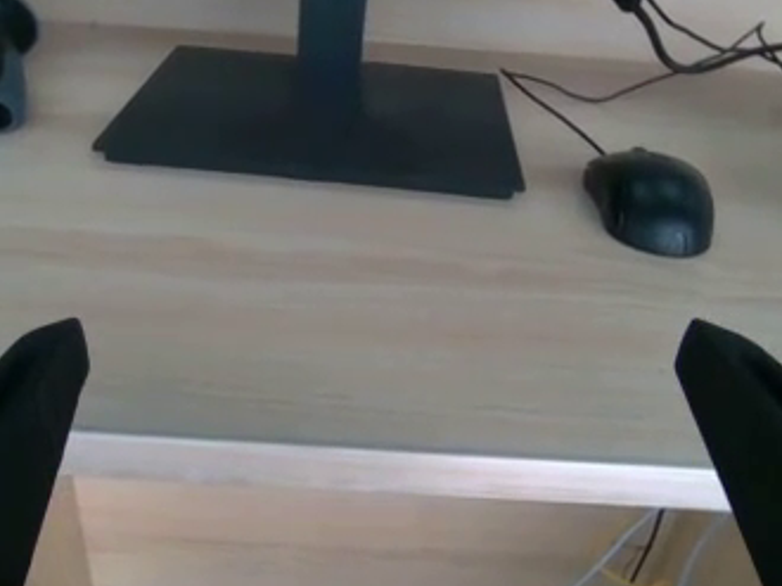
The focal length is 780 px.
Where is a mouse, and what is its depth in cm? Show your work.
Location: (645, 186)
Edge pixels: (583, 184), (711, 219)
Apparent size = √((711 − 583)² + (219 − 184)²) = 133 px
Actual size ≈ 6.6 cm
Distance from the camera = focal length × actual size / apparent size = 780 × 6.6 / 133 = 38.7 cm
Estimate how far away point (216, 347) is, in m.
0.284
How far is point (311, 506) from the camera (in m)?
0.916
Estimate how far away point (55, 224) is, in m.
0.350
